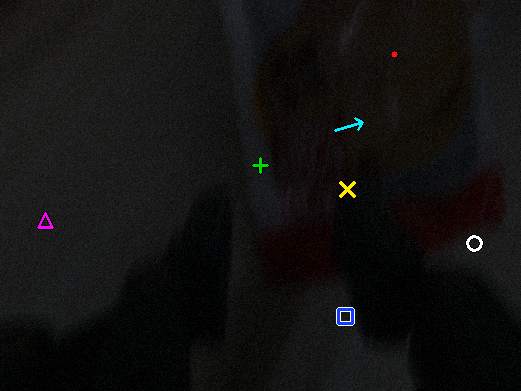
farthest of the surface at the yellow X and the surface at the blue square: the surface at the blue square
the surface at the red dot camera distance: 117 mm
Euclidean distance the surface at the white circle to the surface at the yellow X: 77 mm
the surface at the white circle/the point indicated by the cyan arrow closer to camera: the point indicated by the cyan arrow
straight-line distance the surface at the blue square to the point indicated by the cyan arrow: 67 mm
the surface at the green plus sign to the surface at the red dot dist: 57 mm
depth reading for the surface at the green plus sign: 124 mm
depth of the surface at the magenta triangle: 125 mm
